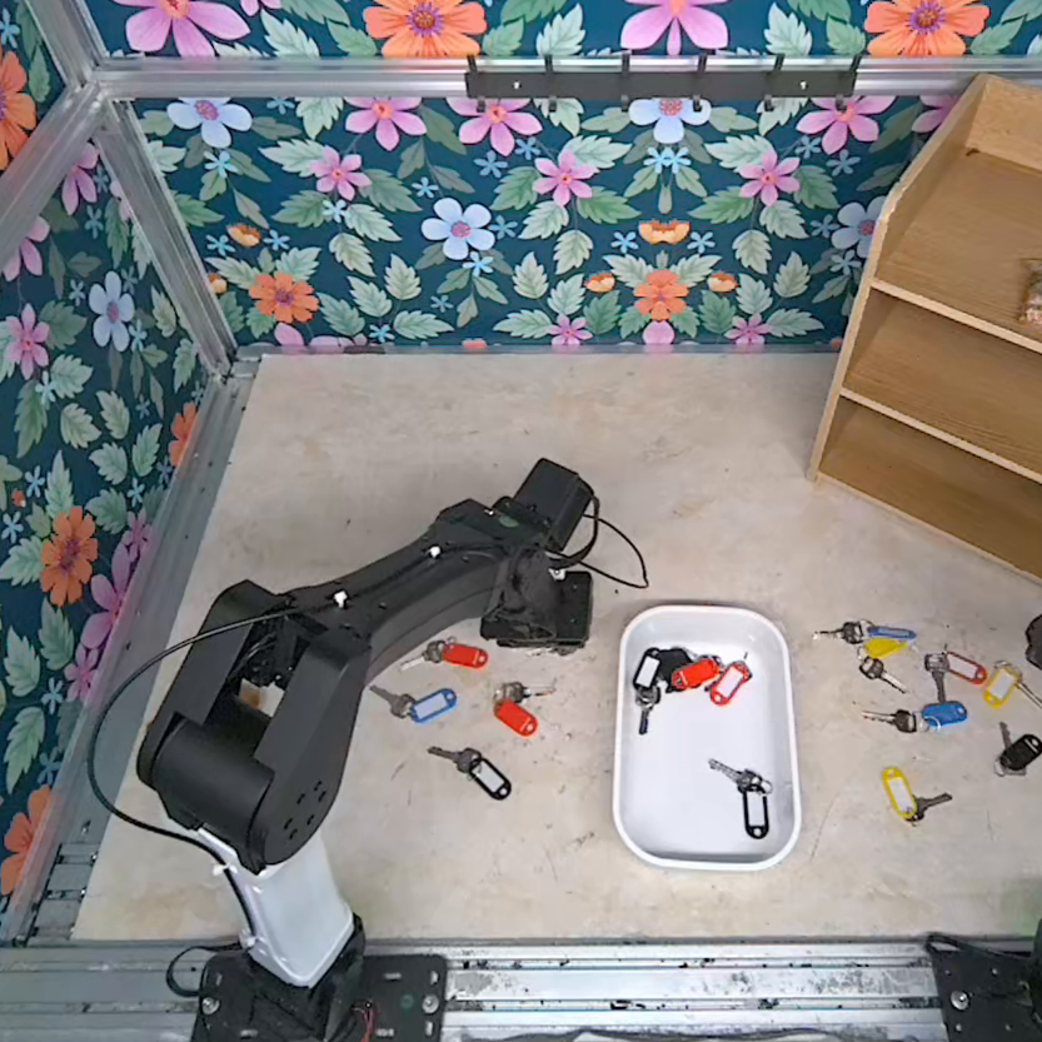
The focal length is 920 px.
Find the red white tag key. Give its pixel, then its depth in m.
(942, 663), 0.944 m
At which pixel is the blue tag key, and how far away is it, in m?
(951, 712), 0.912 m
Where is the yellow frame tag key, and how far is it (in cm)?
(911, 806), 85.2 cm
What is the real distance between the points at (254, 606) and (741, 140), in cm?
75.8
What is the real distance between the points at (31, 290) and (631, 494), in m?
0.665
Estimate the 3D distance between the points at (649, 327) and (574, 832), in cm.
65.1
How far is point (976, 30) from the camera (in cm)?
93.2
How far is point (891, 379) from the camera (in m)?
0.974
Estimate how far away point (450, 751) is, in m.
0.891
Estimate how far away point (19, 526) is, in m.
0.880
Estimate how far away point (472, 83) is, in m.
0.934
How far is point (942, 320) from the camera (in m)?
0.824
